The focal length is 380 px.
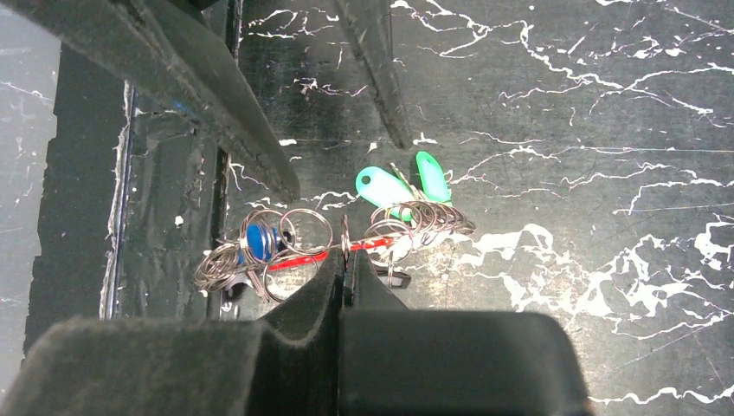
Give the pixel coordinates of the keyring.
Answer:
(299, 258)

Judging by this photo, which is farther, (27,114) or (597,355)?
(27,114)

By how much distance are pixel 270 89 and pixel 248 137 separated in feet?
0.528

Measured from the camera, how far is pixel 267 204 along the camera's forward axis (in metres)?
0.250

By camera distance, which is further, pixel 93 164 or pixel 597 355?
pixel 93 164

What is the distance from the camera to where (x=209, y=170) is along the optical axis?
256mm

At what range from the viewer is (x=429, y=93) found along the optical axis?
0.843 feet

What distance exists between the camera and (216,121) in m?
0.104

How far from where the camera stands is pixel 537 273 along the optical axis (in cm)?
24.0

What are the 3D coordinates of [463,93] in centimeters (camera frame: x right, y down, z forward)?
(6.6, -8.1, 25.6)

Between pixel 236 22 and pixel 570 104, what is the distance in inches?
9.48

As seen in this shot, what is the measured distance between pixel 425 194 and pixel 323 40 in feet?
0.432

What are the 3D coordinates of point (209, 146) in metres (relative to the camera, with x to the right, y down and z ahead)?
(-0.109, -0.045, 0.259)

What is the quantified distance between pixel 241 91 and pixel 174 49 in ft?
0.112

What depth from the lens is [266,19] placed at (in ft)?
0.875

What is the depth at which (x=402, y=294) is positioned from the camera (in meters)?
0.241

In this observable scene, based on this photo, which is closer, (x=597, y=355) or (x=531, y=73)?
(x=597, y=355)

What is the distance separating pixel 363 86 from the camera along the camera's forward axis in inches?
10.17
